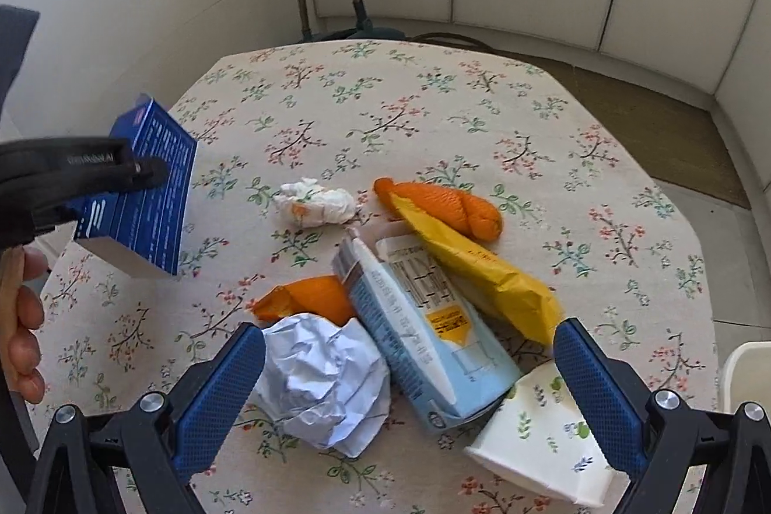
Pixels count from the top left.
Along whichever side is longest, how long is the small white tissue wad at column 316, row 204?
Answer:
5.7 centimetres
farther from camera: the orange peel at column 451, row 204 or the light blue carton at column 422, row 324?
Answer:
the orange peel
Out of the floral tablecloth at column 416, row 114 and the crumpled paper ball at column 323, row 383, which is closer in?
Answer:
the crumpled paper ball
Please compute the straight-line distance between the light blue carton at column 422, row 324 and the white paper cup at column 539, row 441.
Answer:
8.3 centimetres
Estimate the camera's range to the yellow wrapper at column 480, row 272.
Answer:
17.4 centimetres
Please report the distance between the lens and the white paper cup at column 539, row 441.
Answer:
14.1 centimetres
